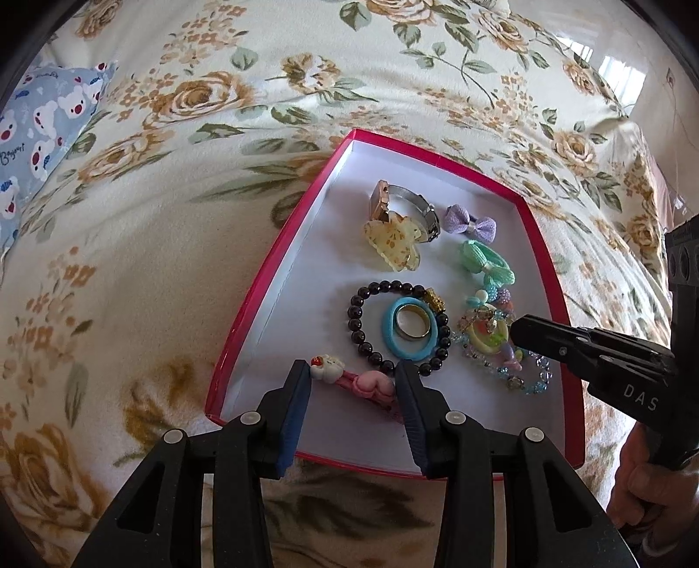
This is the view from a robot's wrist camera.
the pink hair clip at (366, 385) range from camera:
13cm
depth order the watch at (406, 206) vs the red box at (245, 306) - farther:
the watch
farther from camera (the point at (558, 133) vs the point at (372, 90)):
the point at (558, 133)
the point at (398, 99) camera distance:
43cm
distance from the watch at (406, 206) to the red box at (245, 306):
18cm
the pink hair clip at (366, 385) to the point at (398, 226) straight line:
11cm
